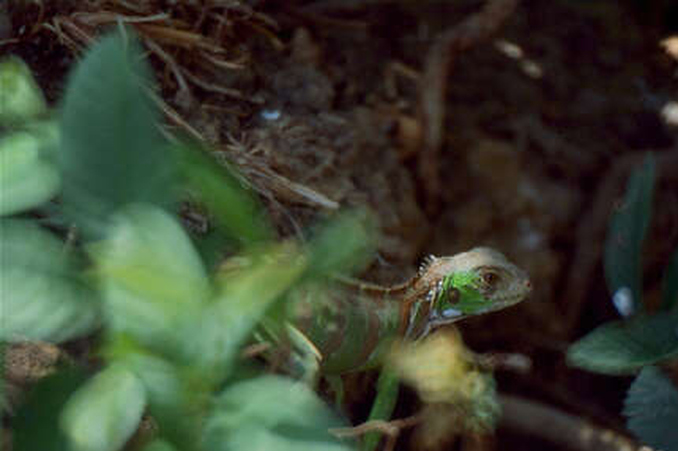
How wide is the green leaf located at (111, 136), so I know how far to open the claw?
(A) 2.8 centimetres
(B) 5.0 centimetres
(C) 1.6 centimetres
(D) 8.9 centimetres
A
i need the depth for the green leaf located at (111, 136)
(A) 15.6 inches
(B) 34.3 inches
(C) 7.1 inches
A
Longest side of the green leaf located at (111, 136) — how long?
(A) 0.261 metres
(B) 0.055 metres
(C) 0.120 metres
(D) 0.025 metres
B
